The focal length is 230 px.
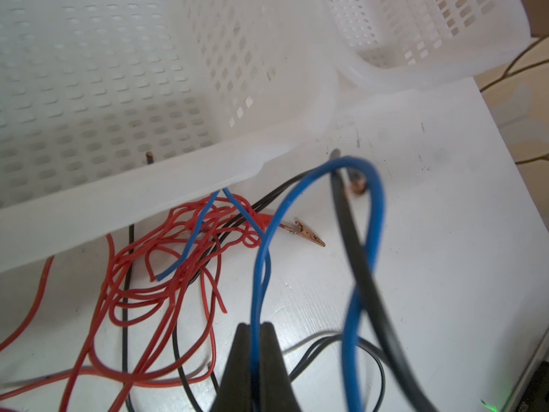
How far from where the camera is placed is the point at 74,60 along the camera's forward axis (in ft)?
0.525

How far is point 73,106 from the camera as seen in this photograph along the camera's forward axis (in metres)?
0.155

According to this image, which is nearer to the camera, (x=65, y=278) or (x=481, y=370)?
(x=65, y=278)

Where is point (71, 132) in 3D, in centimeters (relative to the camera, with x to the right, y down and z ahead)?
(-14.5, -4.9, 15.2)

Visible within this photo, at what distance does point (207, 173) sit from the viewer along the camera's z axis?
0.089 metres

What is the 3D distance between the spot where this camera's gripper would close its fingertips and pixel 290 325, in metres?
0.119

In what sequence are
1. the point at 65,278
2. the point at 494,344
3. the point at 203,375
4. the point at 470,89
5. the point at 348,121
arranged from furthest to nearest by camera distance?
the point at 470,89 → the point at 494,344 → the point at 348,121 → the point at 203,375 → the point at 65,278

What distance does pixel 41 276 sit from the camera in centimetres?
13.7

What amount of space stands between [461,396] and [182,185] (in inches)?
14.24

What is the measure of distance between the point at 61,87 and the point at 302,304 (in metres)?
0.249

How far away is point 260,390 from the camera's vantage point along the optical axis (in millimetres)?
60

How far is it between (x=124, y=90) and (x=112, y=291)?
0.141 meters

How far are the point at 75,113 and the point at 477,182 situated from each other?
0.473 metres

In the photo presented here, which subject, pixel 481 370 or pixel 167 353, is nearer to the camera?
pixel 167 353

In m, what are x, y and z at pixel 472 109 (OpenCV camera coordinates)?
(0.301, -0.138, 0.378)

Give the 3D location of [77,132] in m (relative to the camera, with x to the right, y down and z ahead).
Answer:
(-0.142, -0.049, 0.154)

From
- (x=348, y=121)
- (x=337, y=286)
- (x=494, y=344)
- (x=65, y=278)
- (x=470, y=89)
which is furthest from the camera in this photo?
(x=470, y=89)

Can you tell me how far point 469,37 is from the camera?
0.847ft

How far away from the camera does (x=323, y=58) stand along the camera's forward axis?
121mm

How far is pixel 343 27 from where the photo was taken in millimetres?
285

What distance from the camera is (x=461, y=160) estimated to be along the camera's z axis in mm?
344

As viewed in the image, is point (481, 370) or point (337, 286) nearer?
point (337, 286)

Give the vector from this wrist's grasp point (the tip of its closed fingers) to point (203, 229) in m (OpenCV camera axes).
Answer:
(-0.048, -0.034, 0.082)

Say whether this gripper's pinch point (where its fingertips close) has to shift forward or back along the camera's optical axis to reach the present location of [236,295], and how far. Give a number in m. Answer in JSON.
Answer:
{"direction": "forward", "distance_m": 0.092}

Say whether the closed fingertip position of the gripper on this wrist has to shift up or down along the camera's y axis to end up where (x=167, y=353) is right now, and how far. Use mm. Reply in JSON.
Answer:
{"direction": "down", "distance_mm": 49}

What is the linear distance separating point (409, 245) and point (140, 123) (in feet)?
0.971

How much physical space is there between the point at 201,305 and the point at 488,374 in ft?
1.142
